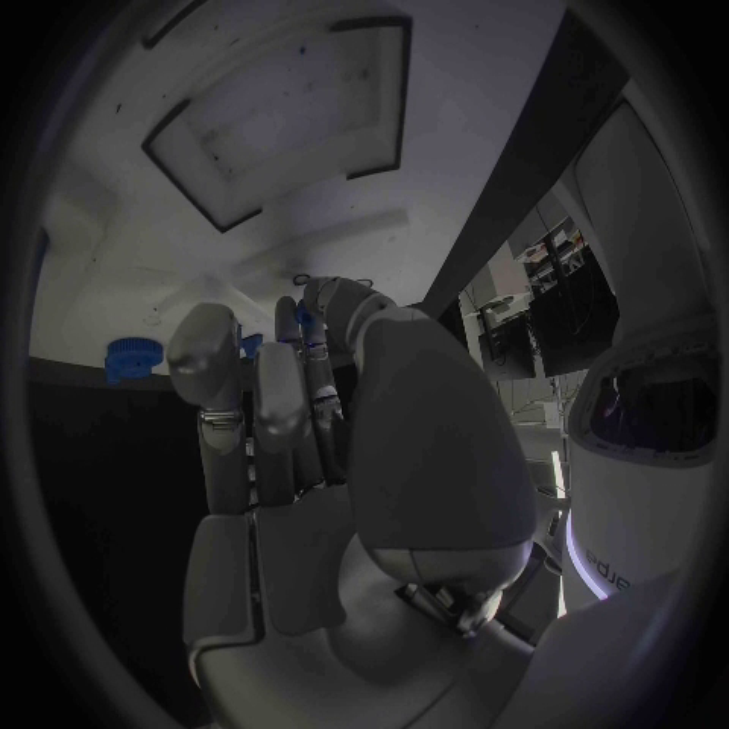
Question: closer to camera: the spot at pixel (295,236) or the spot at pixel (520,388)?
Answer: The spot at pixel (295,236)

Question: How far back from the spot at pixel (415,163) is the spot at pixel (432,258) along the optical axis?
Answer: Approximately 8.9 centimetres

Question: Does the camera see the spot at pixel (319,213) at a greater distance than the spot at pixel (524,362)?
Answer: No

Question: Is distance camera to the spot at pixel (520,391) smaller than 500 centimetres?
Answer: Yes

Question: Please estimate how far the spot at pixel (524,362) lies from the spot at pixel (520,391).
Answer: Approximately 176.8 centimetres

